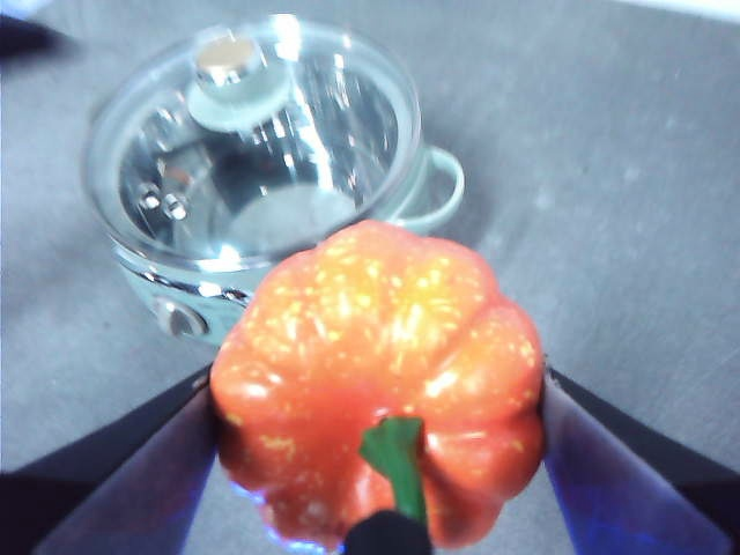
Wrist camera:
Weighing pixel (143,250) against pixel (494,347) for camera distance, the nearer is pixel (494,347).
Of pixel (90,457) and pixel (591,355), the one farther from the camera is pixel (591,355).
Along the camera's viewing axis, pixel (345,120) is 0.449 metres out.
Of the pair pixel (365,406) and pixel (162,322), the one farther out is pixel (162,322).
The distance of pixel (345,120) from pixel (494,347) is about 0.368 metres.
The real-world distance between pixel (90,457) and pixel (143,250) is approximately 0.267 metres.
